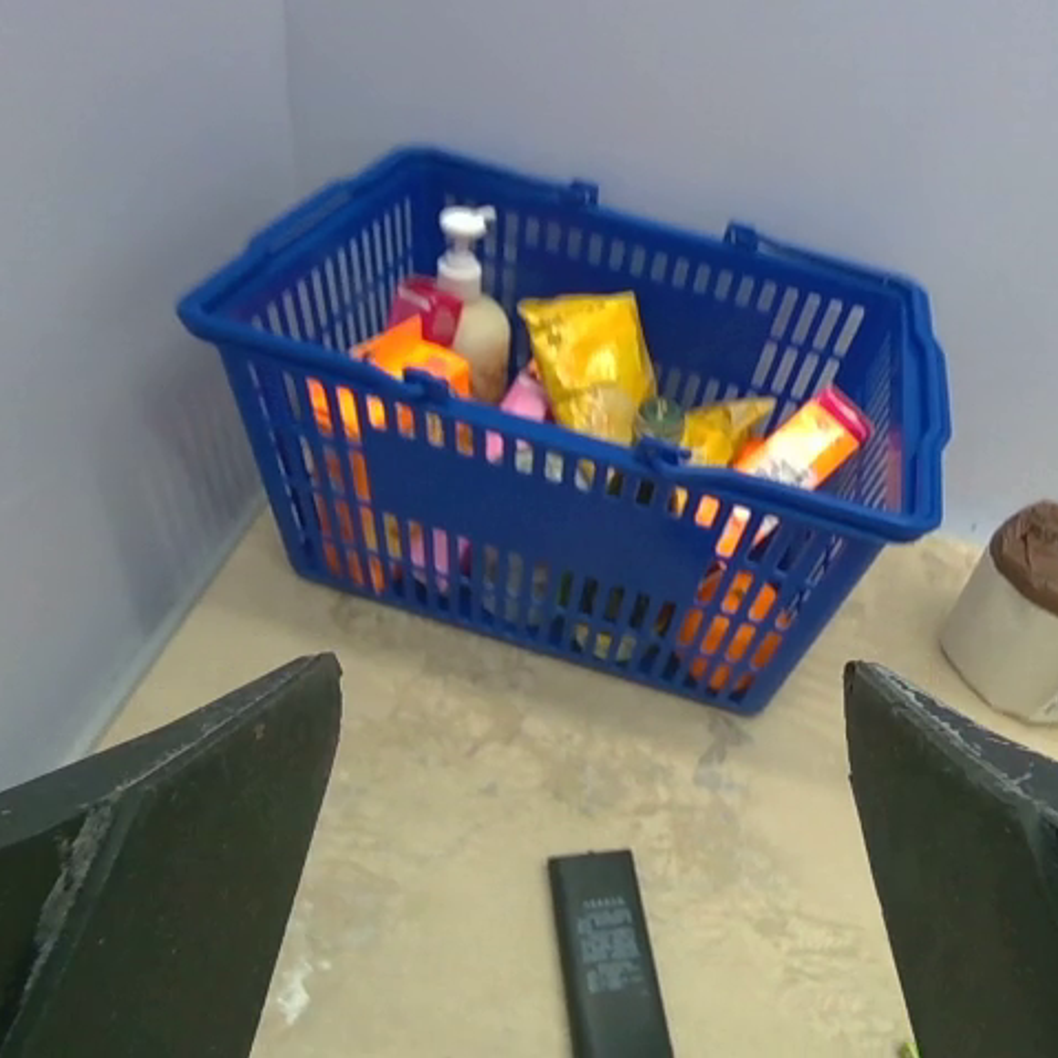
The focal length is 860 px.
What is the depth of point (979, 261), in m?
0.615
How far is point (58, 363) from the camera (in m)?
0.436
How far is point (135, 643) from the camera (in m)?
0.552
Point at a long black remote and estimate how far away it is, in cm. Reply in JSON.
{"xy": [606, 950], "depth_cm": 42.2}
